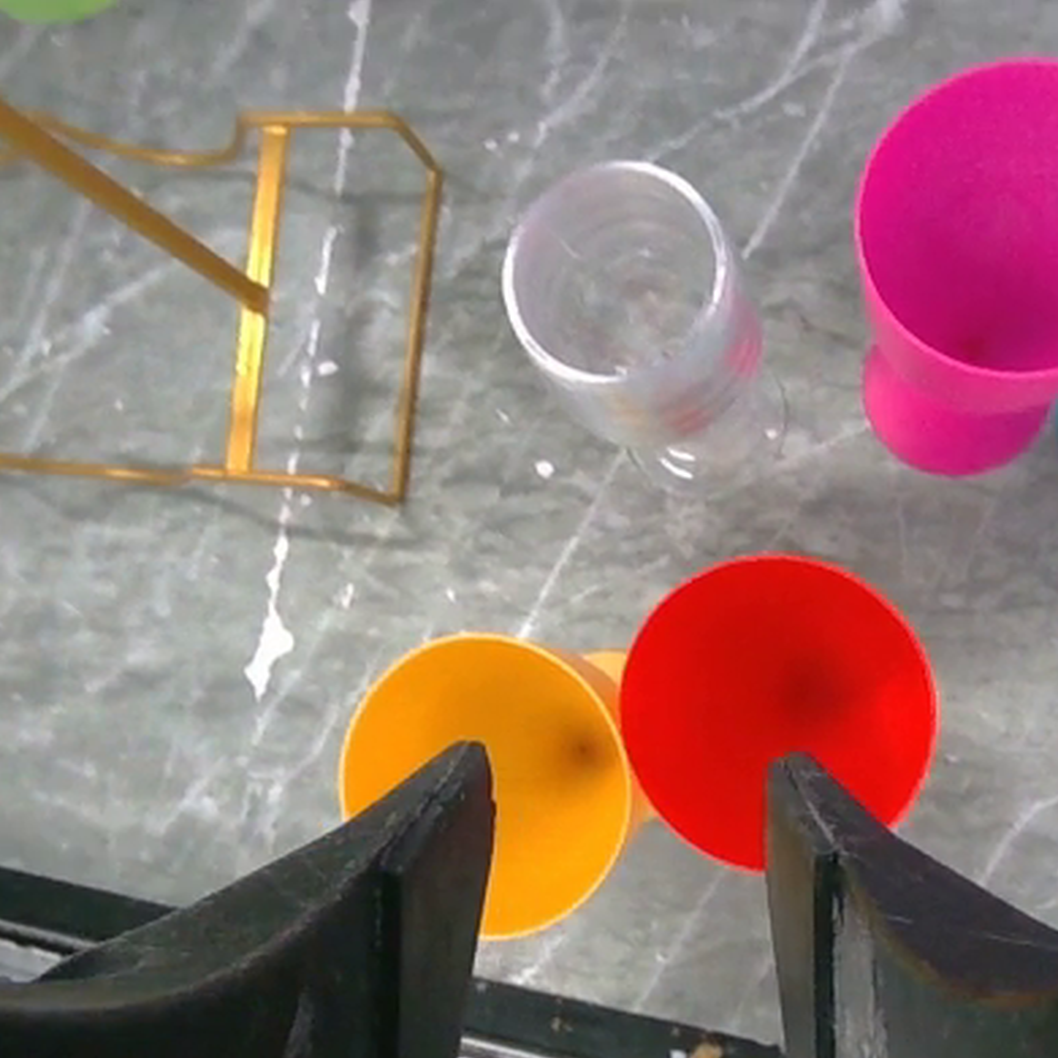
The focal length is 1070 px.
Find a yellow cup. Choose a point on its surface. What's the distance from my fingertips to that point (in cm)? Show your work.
Where the fingertips would meet: at (646, 761), depth ≈ 14.9 cm
Yellow cup: at (514, 695), depth ≈ 35.0 cm
Ahead = object depth - fingertip depth = 35.0 - 14.9 = 20.1 cm
Right of the fingertips ≈ -4.8 cm
Down from the fingertips ≈ 0.1 cm
Distance = √(ahead² + right² + down²) = √(20.1² + (-4.8)² + 0.1²) = 20.7 cm
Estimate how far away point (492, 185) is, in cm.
46.6
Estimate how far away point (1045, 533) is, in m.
0.427
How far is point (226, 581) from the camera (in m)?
0.485
